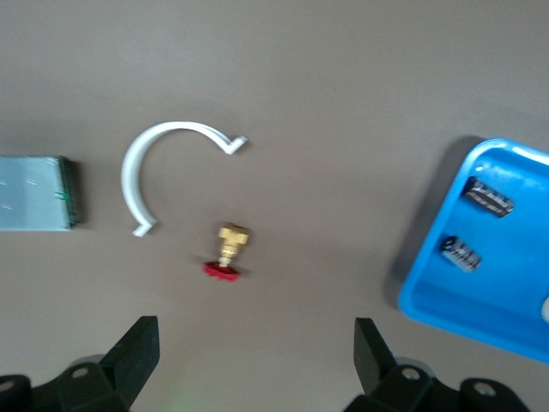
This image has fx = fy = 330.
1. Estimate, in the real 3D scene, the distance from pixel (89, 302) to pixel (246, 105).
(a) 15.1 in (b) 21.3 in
a
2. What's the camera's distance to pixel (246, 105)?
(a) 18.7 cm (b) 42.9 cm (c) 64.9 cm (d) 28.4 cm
b
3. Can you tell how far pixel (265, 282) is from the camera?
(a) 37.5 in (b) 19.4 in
b
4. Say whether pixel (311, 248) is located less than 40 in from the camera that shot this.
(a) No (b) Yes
b
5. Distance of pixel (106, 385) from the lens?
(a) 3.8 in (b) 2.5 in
a
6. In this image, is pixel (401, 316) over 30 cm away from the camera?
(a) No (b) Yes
b
